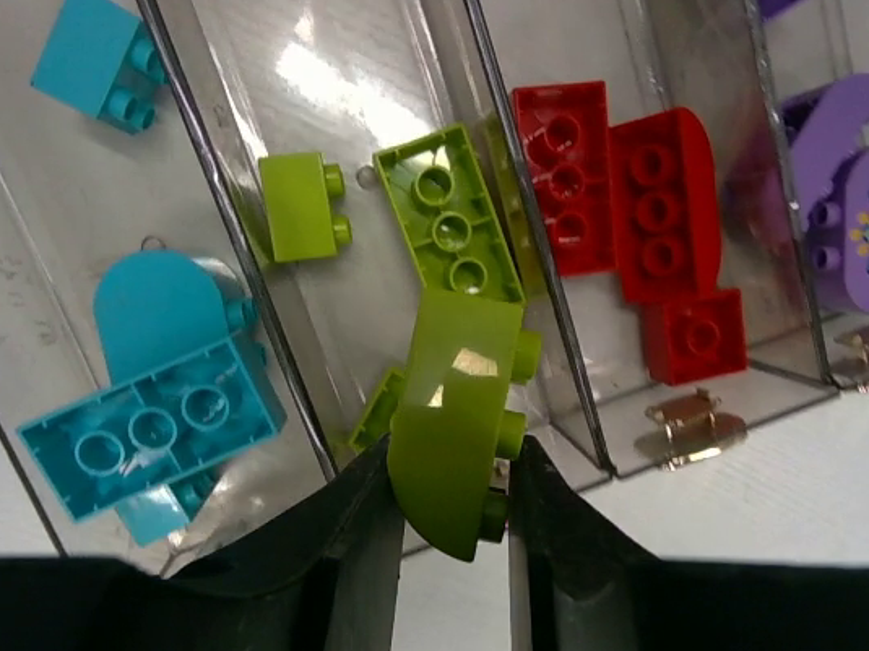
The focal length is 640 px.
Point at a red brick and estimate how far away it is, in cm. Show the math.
Pixel: (661, 195)
Opposite edges: (657, 114), (670, 300)
Size in pixels = √((670 − 657)² + (300 − 114)²) = 186 px
Physical size ≈ 6.3 cm
Depth = focal length × physical size / size in pixels = 640 × 6.3 / 186 = 21.7 cm
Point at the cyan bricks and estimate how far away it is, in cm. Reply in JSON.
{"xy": [151, 426], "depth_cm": 17.7}
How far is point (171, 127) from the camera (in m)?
0.212
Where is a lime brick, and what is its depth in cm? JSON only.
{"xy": [450, 408], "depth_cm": 11.3}
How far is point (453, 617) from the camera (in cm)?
26.3
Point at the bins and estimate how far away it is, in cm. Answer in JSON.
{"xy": [580, 408], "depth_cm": 19.5}
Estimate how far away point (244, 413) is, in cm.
18.1
